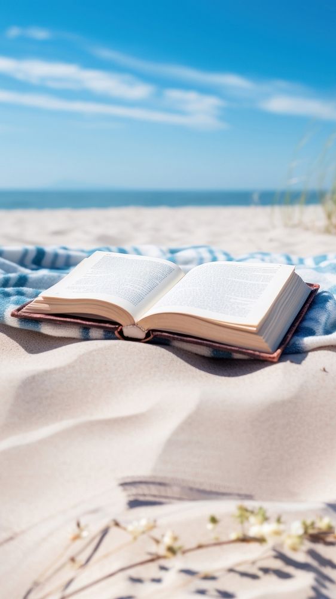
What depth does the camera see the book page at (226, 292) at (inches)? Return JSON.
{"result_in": 32.2}

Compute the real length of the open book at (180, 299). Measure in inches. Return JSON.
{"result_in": 11.3}

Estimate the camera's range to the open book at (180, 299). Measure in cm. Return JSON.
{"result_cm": 80.1}

